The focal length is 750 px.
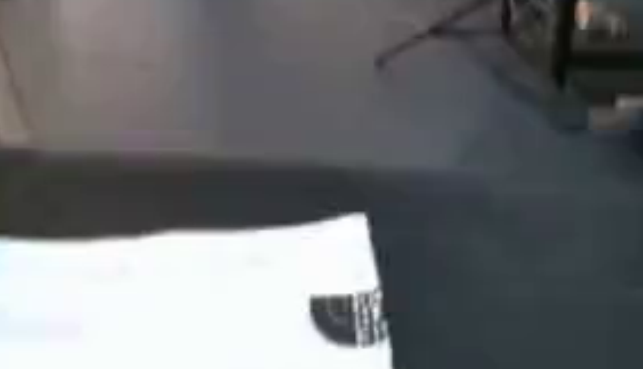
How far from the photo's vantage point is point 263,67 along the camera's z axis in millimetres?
2330

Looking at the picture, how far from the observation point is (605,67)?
210.5 cm

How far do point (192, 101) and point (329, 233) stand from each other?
193.6 cm

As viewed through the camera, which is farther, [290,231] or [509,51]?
[509,51]

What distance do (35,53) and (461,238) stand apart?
96.59 inches

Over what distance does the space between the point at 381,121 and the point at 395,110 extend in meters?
0.068

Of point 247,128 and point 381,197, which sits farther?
point 247,128

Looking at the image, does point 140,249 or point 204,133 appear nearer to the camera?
point 140,249

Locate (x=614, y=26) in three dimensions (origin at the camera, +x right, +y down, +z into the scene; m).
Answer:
(0.965, -0.518, 2.448)

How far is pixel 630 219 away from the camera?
30.5 centimetres

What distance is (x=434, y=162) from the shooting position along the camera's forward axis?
1.822 metres

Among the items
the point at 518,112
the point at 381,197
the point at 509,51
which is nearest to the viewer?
the point at 381,197

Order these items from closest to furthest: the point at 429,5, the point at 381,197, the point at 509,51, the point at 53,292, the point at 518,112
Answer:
the point at 53,292 < the point at 381,197 < the point at 518,112 < the point at 509,51 < the point at 429,5

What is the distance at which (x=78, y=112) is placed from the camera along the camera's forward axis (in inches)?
84.81

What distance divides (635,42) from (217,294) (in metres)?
2.448

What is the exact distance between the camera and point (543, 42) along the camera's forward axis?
7.569 feet

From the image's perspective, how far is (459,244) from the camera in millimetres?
296

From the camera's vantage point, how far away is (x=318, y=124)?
203.0 centimetres

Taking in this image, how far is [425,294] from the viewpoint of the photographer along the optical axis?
27.3 centimetres

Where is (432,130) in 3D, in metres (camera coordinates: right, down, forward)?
(0.291, -0.138, 1.953)

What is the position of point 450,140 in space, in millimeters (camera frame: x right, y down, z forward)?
(332, -112, 1914)

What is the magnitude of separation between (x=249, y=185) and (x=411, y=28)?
7.416ft

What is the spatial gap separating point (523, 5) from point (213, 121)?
96.4 centimetres
